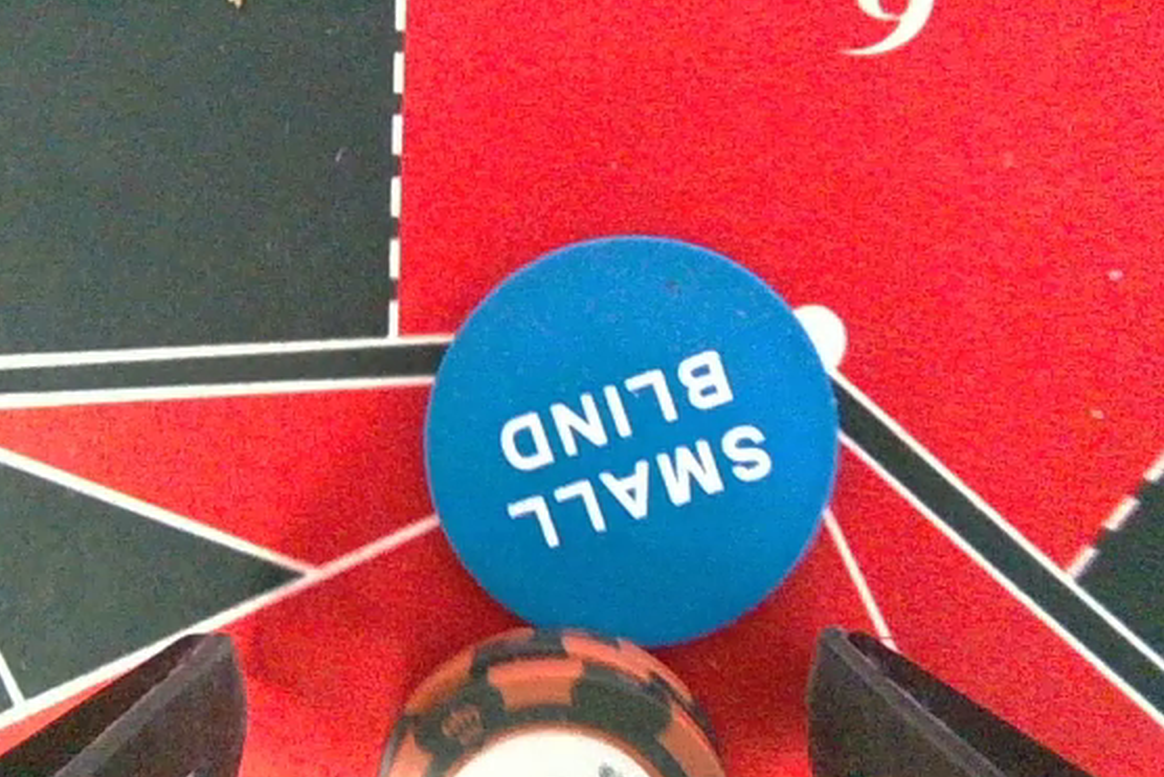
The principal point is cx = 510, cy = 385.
<question>With axes x right, y down, z forward, give the vector in centimetres that goes from the camera to the triangle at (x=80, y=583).</question>
<answer>(-5.5, 2.5, 10.4)</answer>
<question>Using a camera-centered coordinate system with x right, y down, z forward, where is the blue disc, in centimetres?</question>
<answer>(1.4, 0.3, 9.6)</answer>
